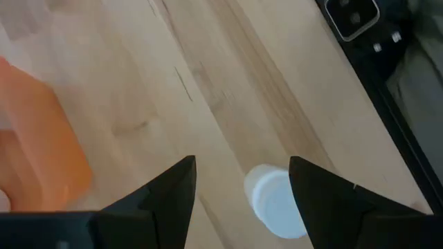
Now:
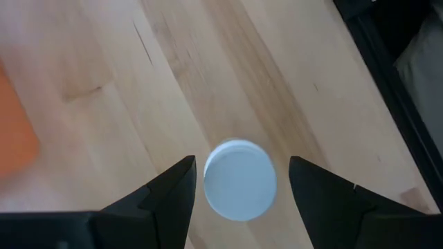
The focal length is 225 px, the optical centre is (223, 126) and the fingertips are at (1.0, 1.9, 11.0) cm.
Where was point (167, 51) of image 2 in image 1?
[204, 90]
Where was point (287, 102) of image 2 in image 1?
[309, 134]
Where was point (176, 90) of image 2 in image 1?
[213, 123]
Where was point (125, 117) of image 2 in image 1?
[169, 149]
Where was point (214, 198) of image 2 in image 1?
[266, 219]
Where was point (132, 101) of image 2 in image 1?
[175, 134]
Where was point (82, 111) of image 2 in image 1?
[130, 144]
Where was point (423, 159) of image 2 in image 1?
[424, 181]
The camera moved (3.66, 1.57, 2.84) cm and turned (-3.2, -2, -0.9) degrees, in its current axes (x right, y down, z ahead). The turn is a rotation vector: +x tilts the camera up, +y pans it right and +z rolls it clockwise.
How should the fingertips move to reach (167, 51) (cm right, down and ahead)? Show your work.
Same point in image 1: (204, 90)
Lens distortion: small
Without the rotation = (204, 90) rotated by (3.2, 2, 0.9) degrees = (212, 77)
Disparity in x = 212 - 167 = 45 px
Pixels from centre = 212 - 223 = -11 px
Depth = (focal length * move right - pixels from centre * move ahead) / disparity = (225 * 3.66 - (-11) * 2.84) / 45 = (823.5 - (-31.24)) / 45 = 854.74 / 45 = 19.0 cm
Right of the camera = (x - centre x) * depth / focal length = (167 - 223) * 19.0 / 225 = -4.7 cm
Down from the camera = (y - centre y) * depth / focal length = (51 - 126) * 19.0 / 225 = -6.3 cm
Offset = (right, down, depth) - fingertips = (-4.7, -6.3, 19.0) - (1.0, 1.9, 11.0) = (-5.7, -8.2, 8.0) cm
Would the fingertips close on that exact spot? no
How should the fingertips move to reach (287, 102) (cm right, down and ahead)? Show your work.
Same point in image 1: (309, 134)
Lens distortion: small
Without the rotation = (309, 134) rotated by (3.2, 2, 0.9) degrees = (318, 123)
Disparity in x = 318 - 287 = 31 px
Pixels from centre = 318 - 223 = 95 px
Depth = (focal length * move right - pixels from centre * move ahead) / disparity = (225 * 3.66 - 95 * 2.84) / 31 = (823.5 - 269.8) / 31 = 553.7 / 31 = 17.9 cm
Right of the camera = (x - centre x) * depth / focal length = (287 - 223) * 17.9 / 225 = 5.1 cm
Down from the camera = (y - centre y) * depth / focal length = (102 - 126) * 17.9 / 225 = -1.9 cm
Offset = (right, down, depth) - fingertips = (5.1, -1.9, 17.9) - (1.0, 1.9, 11.0) = (4.1, -3.8, 6.9) cm
Would the fingertips close on that exact spot? no
